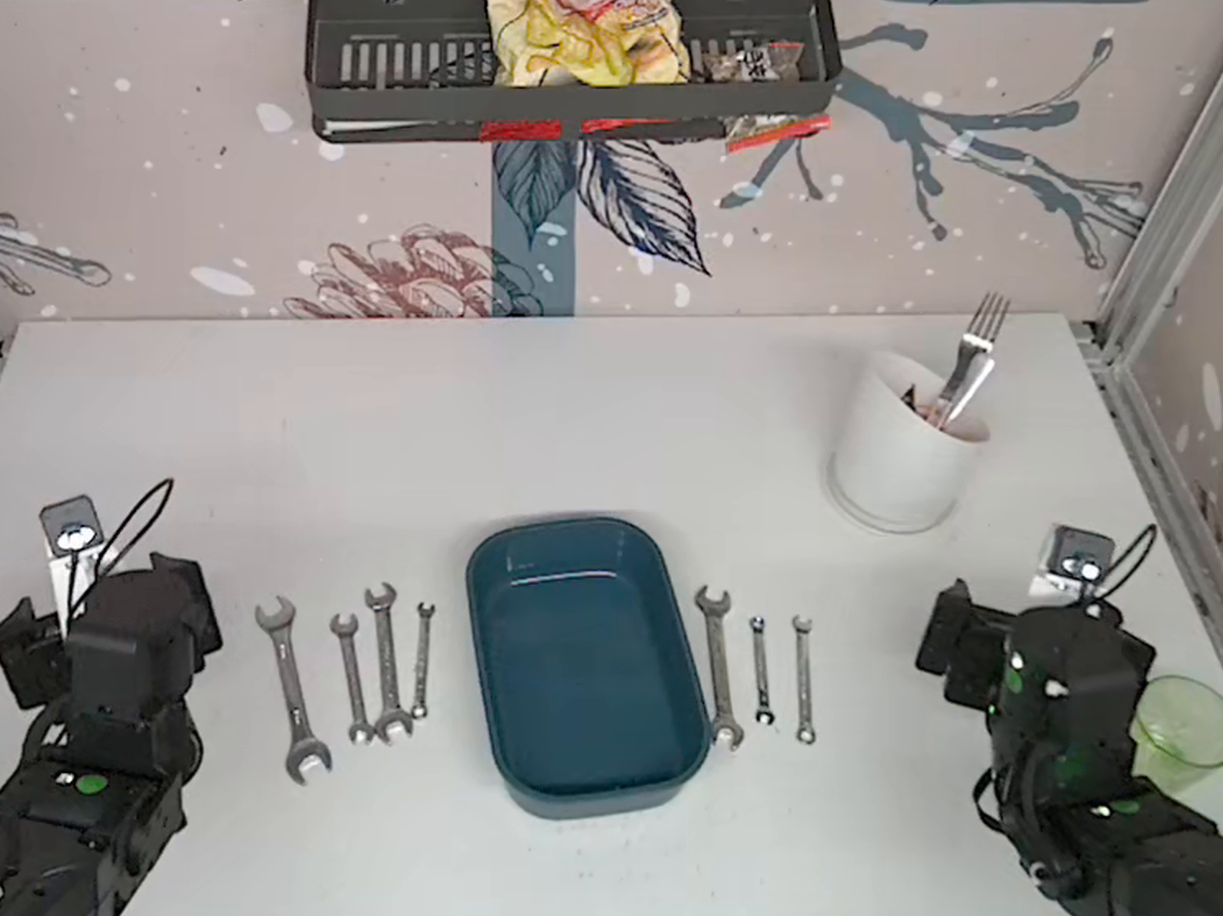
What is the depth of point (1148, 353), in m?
1.254
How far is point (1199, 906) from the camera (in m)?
0.570
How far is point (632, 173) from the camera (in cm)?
116.6
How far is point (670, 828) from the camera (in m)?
0.910
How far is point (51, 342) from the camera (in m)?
1.263
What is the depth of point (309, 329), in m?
1.263
